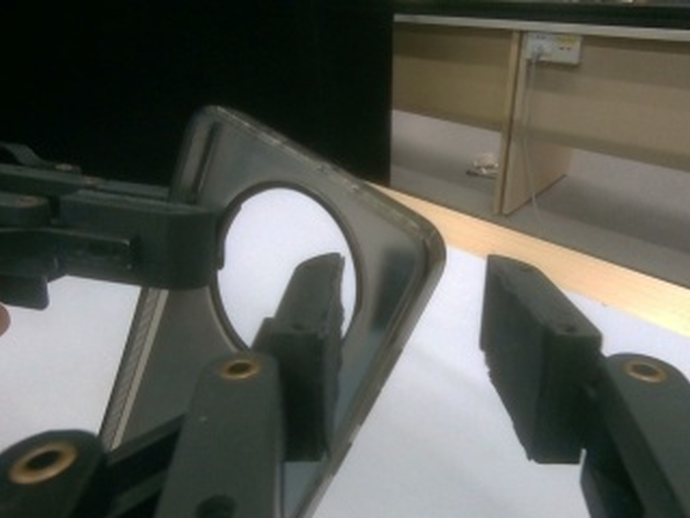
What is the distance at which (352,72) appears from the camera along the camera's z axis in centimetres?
142.6

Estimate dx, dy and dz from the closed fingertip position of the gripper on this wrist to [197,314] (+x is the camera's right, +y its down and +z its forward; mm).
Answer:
(-60, 10, 34)

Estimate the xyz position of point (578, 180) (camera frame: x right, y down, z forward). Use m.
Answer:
(1.080, -0.363, 2.098)

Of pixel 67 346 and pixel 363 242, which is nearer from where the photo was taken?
pixel 363 242

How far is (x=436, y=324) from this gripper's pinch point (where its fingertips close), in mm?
253

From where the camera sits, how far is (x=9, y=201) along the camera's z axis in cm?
12.5

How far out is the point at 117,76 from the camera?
103.9 cm

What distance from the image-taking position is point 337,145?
62.65 inches

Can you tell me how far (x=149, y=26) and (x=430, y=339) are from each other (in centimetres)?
106.7

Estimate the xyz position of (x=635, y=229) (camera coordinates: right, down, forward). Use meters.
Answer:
(1.110, -0.111, 1.724)

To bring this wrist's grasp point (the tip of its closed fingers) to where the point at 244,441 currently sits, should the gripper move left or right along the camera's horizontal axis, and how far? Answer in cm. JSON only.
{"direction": "left", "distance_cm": 2.7}

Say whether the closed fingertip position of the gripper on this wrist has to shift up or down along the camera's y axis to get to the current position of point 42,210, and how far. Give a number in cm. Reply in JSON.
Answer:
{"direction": "up", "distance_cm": 2.0}

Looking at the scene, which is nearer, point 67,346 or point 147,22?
point 67,346

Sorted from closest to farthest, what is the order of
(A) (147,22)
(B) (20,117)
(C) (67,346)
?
(C) (67,346)
(B) (20,117)
(A) (147,22)

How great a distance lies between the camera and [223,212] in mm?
142

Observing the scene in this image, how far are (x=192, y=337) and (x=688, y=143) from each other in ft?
5.297

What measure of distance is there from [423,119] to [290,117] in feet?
5.345

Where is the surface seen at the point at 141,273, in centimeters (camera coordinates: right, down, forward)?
(-5.7, 0.4, 13.5)

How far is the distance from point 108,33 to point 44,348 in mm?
877

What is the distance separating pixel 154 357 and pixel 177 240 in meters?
0.049

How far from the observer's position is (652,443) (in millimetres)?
51

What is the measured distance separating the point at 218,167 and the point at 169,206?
1.9 cm

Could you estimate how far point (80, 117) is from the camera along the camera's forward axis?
990mm

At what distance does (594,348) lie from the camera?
0.069 m

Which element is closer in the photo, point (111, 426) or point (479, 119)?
point (111, 426)

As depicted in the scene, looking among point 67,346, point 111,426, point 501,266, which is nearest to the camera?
point 501,266

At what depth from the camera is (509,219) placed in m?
1.843
